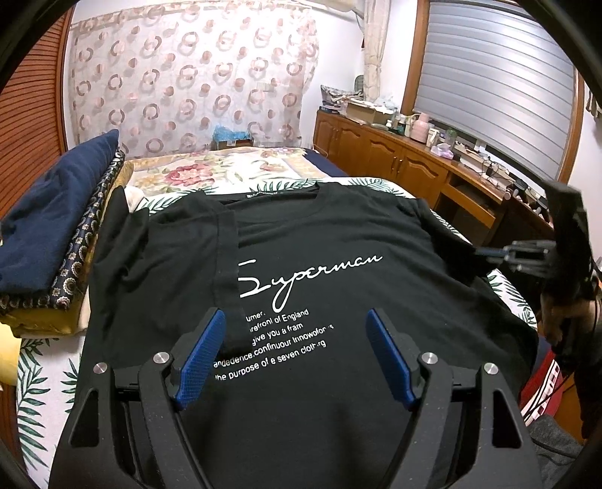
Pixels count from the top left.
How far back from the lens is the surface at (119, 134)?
52 in
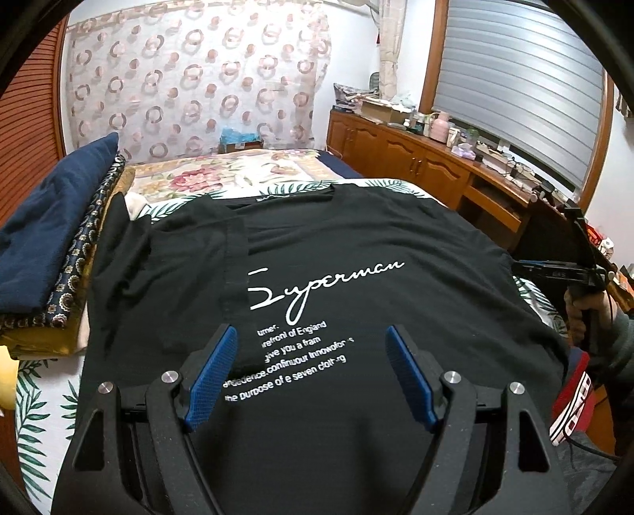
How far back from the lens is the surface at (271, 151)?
53 in
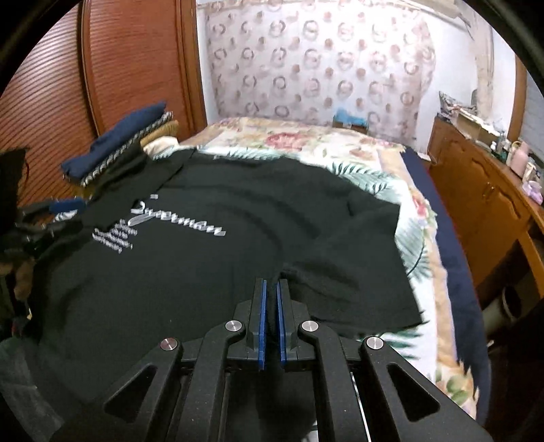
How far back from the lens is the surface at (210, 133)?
47 in
